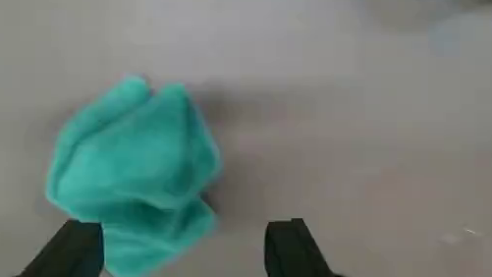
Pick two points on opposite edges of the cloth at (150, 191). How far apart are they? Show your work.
Real size ≈ 13.4 cm
Edge pixels: (89, 105), (190, 247)
Apparent size = √((190 − 89)² + (247 − 105)²) = 174 px
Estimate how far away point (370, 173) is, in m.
0.31
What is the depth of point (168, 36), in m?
0.30
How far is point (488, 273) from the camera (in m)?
0.33
